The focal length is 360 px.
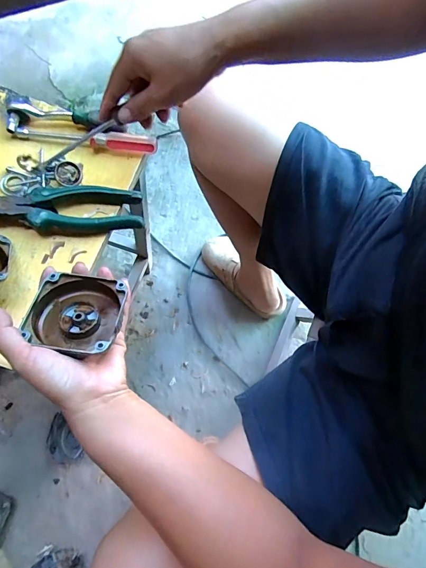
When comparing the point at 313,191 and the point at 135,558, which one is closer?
the point at 135,558

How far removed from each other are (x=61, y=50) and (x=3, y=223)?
98.8cm

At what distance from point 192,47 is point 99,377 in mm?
293

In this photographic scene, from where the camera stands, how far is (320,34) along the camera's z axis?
29.9cm

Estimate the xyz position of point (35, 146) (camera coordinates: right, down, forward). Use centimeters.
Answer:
(-23.0, -17.8, 47.0)

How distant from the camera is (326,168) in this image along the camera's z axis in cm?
48.9

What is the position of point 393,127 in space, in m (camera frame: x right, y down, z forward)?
(0.586, -0.507, 1.178)

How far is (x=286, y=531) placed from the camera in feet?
0.940

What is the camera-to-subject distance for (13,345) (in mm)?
295

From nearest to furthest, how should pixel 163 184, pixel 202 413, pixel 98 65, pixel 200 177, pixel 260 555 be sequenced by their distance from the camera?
pixel 260 555, pixel 200 177, pixel 202 413, pixel 163 184, pixel 98 65

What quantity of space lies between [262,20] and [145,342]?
665 mm

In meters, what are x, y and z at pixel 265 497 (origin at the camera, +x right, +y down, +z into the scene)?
(0.043, 0.179, 0.303)

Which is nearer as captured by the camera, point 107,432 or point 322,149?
point 107,432

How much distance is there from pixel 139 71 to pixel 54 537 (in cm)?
80.9

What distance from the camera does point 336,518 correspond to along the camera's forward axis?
0.339 m

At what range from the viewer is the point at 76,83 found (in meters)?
1.095

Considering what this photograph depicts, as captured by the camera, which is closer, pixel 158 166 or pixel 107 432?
pixel 107 432

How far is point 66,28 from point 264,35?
1175mm

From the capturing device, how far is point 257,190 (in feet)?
1.758

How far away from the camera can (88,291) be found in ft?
1.219

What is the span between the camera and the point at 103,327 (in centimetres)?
34.8

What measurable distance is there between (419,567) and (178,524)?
0.318 metres

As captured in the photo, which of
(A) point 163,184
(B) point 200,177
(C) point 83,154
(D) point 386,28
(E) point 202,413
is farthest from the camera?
(A) point 163,184
